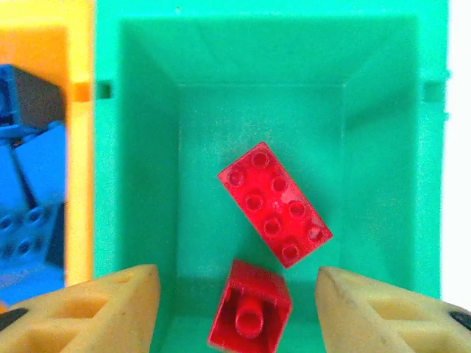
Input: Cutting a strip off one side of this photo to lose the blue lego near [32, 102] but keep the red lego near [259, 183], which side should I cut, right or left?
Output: left
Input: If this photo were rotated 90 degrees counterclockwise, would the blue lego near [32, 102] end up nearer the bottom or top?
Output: bottom
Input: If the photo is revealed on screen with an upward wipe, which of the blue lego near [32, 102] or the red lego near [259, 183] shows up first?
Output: the red lego
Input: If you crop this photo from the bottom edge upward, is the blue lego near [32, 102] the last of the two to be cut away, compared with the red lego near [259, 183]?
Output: yes
